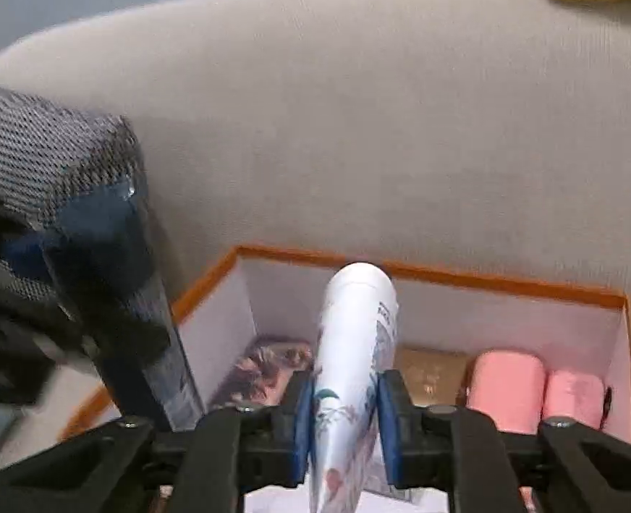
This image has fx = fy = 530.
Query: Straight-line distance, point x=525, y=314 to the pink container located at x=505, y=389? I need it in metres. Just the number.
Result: 0.051
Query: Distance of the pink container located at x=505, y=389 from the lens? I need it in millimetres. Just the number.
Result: 316
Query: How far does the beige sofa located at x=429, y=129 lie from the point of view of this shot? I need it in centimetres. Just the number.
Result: 31.6
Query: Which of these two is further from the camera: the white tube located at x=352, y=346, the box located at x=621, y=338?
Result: box
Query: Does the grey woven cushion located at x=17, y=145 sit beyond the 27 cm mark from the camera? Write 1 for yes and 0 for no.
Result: 1
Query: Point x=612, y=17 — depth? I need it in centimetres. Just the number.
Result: 24.6
